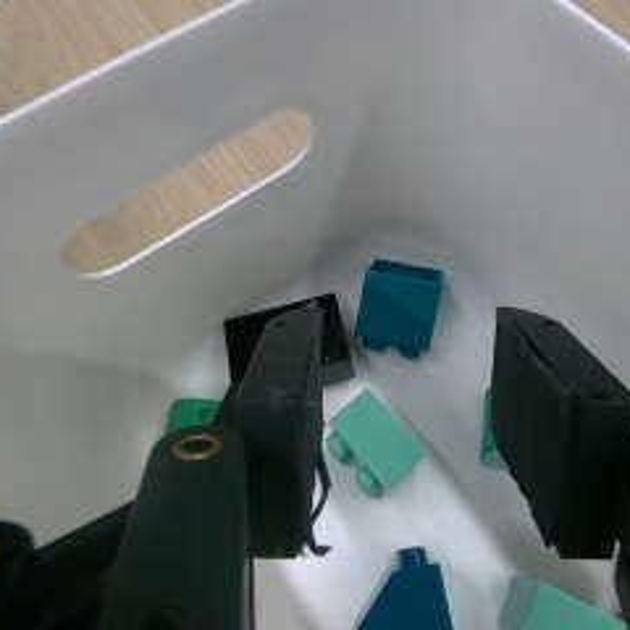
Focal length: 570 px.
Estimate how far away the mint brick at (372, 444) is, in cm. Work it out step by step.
Real size ≈ 3.4 cm
Opposite edges: (342, 408), (401, 478)
Size in the image = √((401 − 342)² + (478 − 408)²) = 92 px
Distance = focal length × real size ÷ size in the image = 570 × 3.4 ÷ 92 = 21.1 cm
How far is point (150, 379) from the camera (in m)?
0.228
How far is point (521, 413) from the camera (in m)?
0.088
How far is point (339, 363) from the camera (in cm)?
22.3
